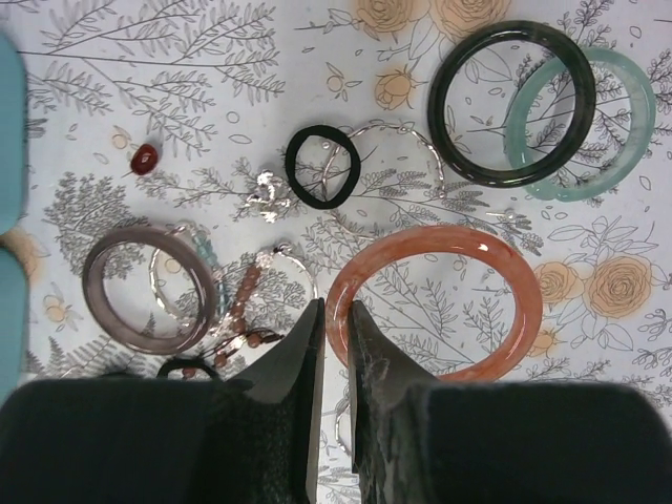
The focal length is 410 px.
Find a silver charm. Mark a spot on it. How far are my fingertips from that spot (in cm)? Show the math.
Where the fingertips would meet: at (337, 308), depth ~ 14.9 cm
Silver charm: at (267, 200), depth ~ 21.8 cm
Forward = object depth - fingertip depth = 21.8 - 14.9 = 6.9 cm
Right of the fingertips ~ -3.8 cm
Down from the fingertips ~ -4.9 cm
Distance = sqrt(forward**2 + right**2 + down**2) = sqrt(6.9**2 + (-3.8)**2 + (-4.9)**2) = 9.3 cm
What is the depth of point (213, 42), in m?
0.202
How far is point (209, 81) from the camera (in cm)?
20.7
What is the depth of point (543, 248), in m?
0.233
